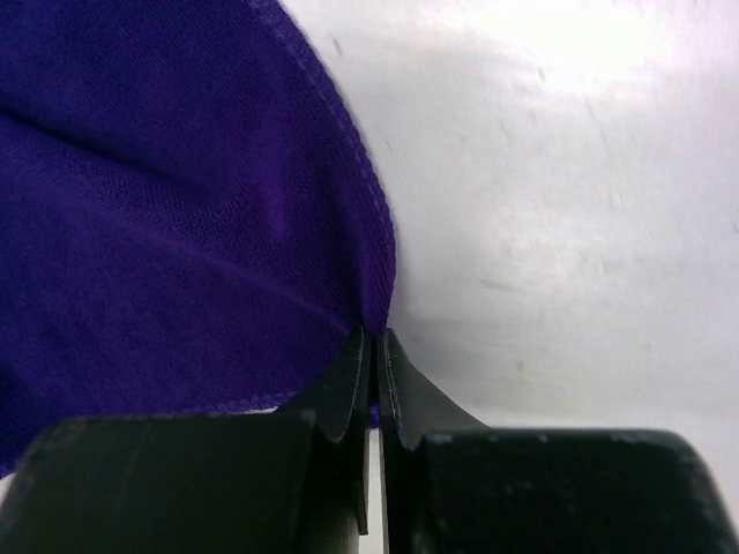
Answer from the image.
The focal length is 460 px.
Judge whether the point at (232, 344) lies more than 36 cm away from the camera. no
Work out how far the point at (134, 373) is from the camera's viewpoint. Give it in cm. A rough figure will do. 16 cm
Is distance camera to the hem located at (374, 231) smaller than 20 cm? yes
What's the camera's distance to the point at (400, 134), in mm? 126 mm
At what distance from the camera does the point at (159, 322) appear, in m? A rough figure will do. 0.15 m
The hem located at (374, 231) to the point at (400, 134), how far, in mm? 28 mm
